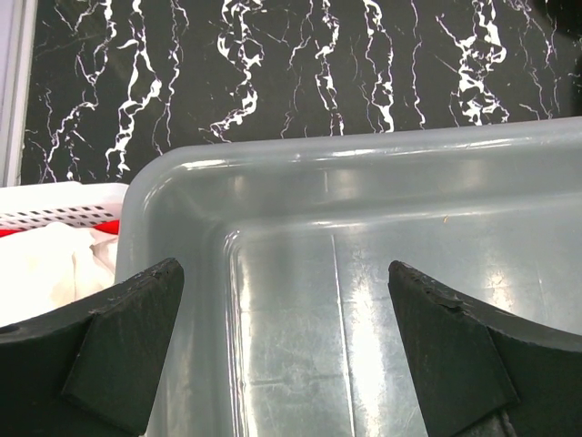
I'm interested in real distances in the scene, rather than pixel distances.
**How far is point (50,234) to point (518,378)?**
Estimated: 11.8 inches.

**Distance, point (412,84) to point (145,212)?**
Roughly 12.6 inches.

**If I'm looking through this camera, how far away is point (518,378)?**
2.6 inches.

